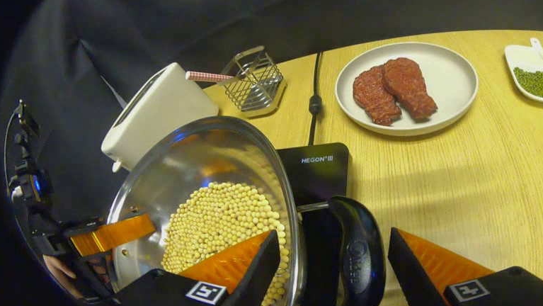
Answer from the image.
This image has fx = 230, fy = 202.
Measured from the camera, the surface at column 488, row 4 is 18.5 centimetres away.
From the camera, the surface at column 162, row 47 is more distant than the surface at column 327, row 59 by 8.8 centimetres.
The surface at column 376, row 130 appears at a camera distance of 23.8 centimetres.
